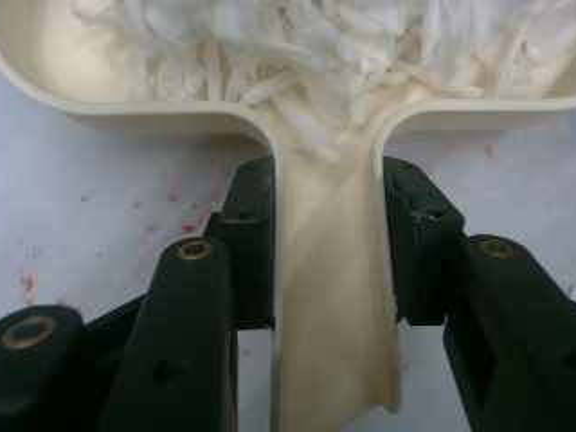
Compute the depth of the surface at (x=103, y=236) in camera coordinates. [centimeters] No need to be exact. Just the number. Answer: 13
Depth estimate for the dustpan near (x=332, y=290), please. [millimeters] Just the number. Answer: 96
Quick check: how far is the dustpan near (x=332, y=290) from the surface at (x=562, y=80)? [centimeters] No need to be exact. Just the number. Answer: 8
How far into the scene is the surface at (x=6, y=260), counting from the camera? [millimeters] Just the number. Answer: 131
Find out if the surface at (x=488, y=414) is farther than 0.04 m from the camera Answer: Yes.
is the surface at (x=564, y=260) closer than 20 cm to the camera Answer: Yes.
